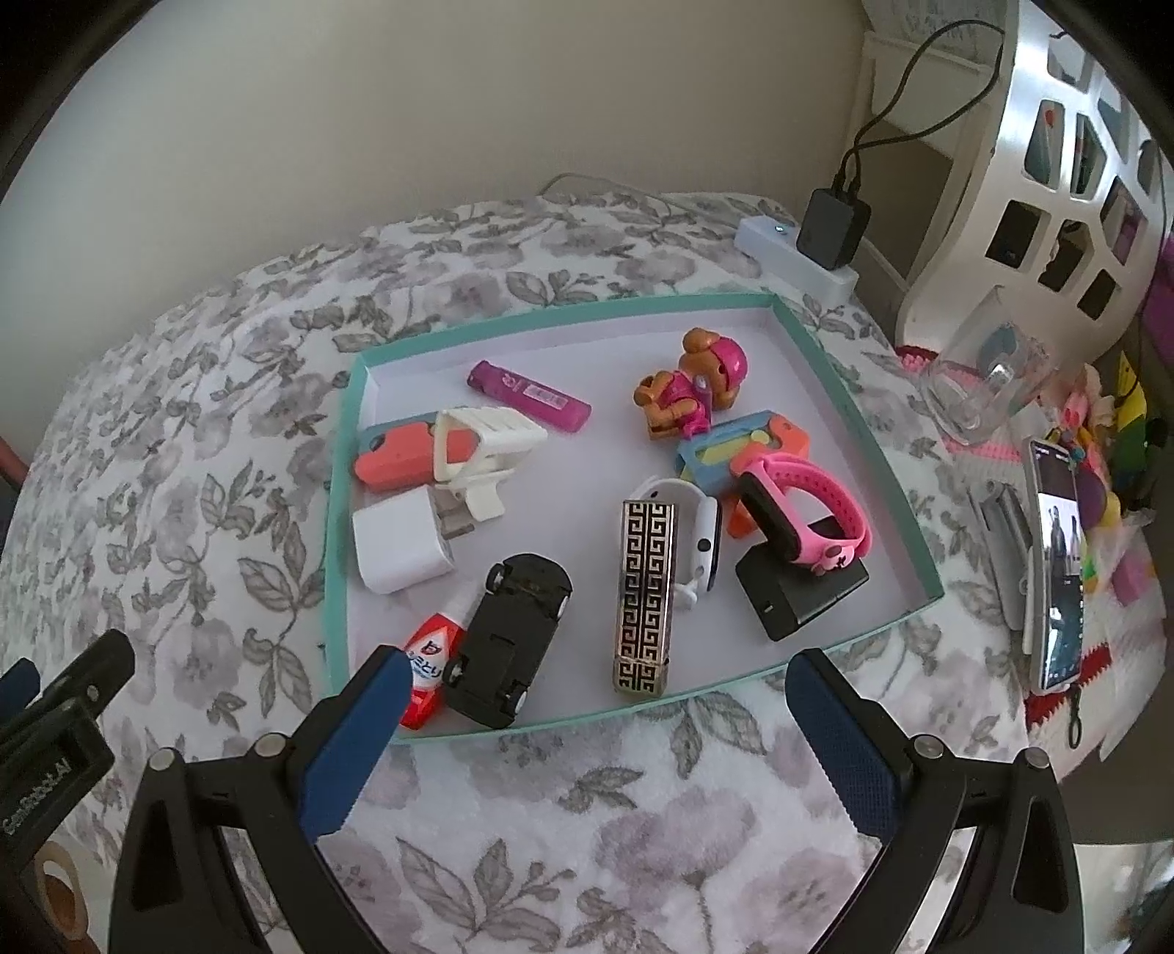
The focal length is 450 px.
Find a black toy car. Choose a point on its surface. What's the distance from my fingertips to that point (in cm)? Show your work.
Where the fingertips would meet: pixel (598, 641), depth ≈ 12.9 cm
Black toy car: pixel (511, 635), depth ≈ 17.8 cm
Ahead = object depth − fingertip depth = 17.8 − 12.9 = 4.9 cm
Right of the fingertips ≈ -3.5 cm
Down from the fingertips ≈ 1.2 cm
Distance = √(ahead² + right² + down²) = √(4.9² + (-3.5)² + 1.2²) = 6.1 cm
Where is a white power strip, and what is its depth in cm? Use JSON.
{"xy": [797, 254], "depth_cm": 31.3}
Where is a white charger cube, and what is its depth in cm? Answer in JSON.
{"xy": [400, 549], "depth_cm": 19.4}
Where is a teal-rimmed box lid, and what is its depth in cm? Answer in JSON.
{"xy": [573, 312], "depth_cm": 26.9}
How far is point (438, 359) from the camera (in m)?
0.275
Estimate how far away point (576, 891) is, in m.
0.148
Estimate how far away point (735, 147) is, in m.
0.394
